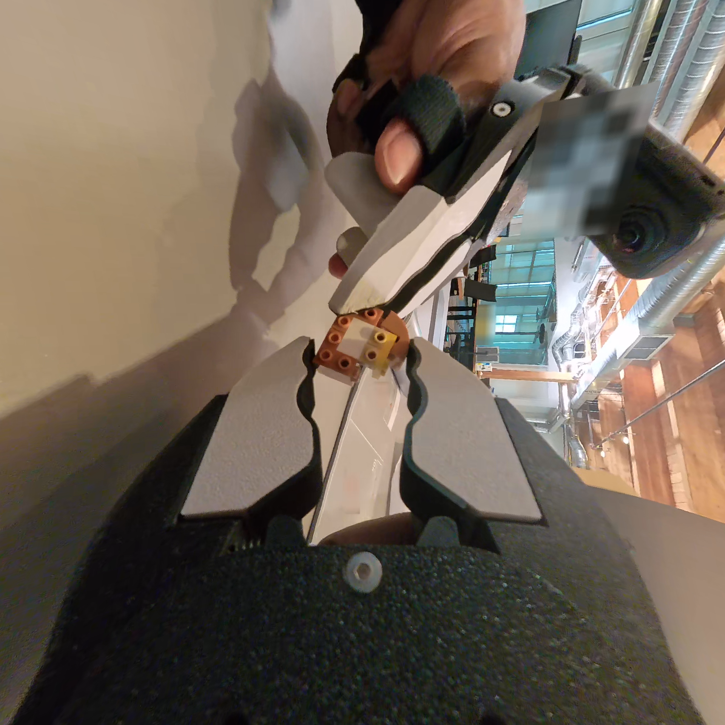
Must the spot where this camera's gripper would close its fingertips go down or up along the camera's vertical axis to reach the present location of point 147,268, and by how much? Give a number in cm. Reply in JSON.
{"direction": "up", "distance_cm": 2.3}

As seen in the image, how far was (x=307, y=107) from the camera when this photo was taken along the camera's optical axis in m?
0.19

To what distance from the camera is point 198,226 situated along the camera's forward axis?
122mm

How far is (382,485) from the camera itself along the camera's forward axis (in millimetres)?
355

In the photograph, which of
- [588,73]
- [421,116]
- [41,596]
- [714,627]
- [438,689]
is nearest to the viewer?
[438,689]

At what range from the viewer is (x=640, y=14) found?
423.5 cm

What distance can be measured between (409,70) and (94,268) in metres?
0.17

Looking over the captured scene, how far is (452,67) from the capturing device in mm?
131

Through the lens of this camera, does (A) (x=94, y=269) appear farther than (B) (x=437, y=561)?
Yes

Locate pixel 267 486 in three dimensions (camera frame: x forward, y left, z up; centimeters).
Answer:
(6.6, 2.1, -2.7)

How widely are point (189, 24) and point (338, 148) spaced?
7.3 centimetres

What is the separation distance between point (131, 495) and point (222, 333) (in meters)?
0.08

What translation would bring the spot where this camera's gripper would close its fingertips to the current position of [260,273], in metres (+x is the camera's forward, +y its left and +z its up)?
(0.011, 0.052, 0.036)

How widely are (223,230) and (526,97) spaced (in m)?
0.13

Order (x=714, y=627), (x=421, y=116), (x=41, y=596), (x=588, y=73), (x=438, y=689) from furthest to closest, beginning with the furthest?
1. (x=714, y=627)
2. (x=588, y=73)
3. (x=421, y=116)
4. (x=41, y=596)
5. (x=438, y=689)

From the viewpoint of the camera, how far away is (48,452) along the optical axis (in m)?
0.08

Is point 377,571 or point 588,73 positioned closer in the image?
point 377,571

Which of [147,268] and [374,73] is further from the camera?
[374,73]

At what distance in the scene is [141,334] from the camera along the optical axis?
0.340 ft

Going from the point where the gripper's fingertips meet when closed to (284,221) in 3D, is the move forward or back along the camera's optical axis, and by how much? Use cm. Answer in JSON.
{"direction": "forward", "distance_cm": 2.7}

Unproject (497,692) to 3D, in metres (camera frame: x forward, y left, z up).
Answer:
(0.039, -0.017, -0.042)

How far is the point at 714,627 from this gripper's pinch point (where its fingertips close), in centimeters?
74.8

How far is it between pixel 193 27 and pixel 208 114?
2.8 centimetres

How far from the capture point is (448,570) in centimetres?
5.0

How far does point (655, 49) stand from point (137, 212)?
6444 mm

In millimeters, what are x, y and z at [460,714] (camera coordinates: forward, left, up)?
(37, -12, -43)

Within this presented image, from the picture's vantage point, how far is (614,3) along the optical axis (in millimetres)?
4570
